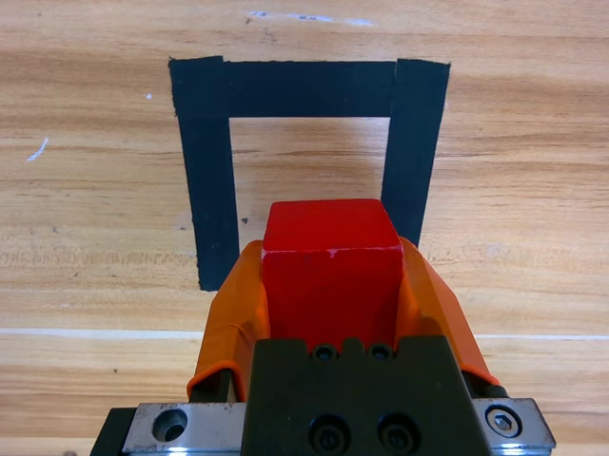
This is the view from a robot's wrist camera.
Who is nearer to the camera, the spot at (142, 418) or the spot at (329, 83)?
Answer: the spot at (142, 418)
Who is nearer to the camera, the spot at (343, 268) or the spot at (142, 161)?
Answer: the spot at (343, 268)
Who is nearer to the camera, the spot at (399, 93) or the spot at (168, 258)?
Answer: the spot at (399, 93)
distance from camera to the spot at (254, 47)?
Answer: 5.2 inches
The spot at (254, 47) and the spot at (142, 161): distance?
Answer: 2.5 inches
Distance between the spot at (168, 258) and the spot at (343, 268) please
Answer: 3.9 inches
